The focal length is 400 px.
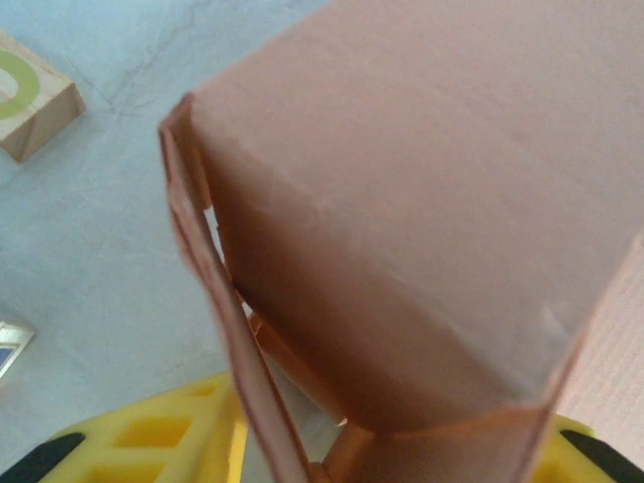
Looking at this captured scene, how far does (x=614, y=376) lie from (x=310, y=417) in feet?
0.382

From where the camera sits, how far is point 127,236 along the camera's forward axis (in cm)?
12.6

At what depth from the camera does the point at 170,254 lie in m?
0.128

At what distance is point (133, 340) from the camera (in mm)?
118

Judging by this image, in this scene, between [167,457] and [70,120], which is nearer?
[167,457]

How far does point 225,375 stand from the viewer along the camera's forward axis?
87 mm

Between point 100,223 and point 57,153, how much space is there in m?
0.029

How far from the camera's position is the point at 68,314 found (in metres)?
0.116

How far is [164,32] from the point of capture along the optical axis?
0.151 meters

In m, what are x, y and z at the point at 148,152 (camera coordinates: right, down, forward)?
(-0.060, -0.031, 0.136)

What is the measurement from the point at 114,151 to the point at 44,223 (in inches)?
1.26

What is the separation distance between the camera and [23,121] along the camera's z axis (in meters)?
0.116

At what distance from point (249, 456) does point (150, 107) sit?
0.121m

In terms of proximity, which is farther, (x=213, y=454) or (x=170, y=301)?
(x=170, y=301)

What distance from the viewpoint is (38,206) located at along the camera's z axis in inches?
4.84

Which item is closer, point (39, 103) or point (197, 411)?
point (197, 411)

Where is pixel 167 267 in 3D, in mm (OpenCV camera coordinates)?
(-49, 8, 126)
